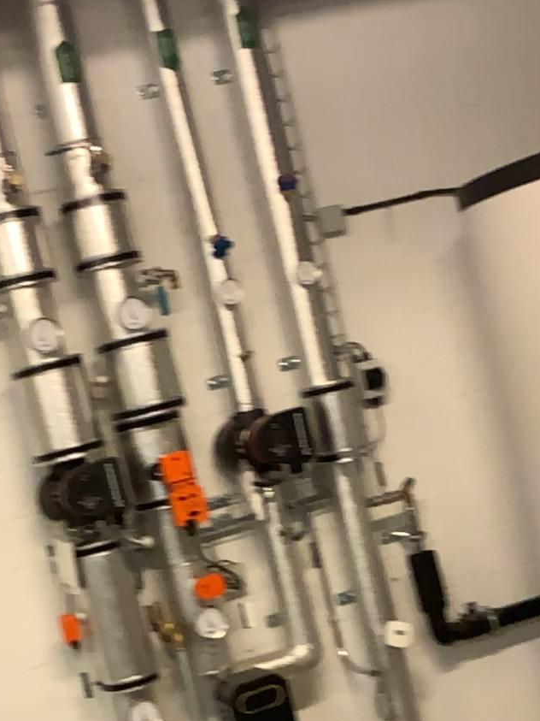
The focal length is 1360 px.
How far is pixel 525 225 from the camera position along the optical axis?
377cm

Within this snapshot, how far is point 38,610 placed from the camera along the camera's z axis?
397 cm

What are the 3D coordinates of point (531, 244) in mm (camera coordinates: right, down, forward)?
(687, -302, 3741)

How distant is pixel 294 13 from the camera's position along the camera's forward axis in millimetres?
4440

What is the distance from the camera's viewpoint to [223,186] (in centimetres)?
430

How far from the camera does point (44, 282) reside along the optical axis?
396 centimetres

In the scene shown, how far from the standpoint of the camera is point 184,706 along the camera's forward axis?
4.05 meters

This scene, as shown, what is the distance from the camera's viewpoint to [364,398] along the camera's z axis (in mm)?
4401

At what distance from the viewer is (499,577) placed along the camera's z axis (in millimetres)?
4606

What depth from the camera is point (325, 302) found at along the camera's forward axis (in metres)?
4.42
